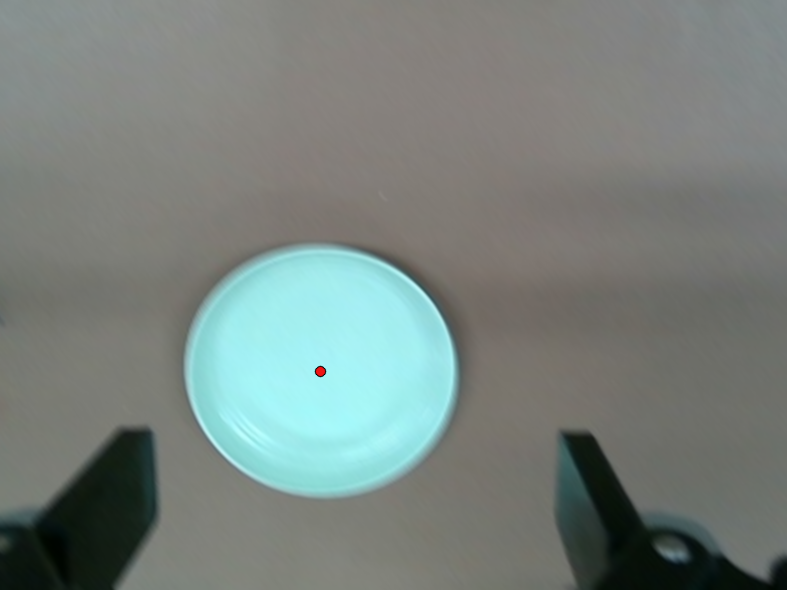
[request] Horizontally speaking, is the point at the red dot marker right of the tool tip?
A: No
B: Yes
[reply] A
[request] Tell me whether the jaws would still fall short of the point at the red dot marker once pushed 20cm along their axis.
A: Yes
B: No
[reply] A
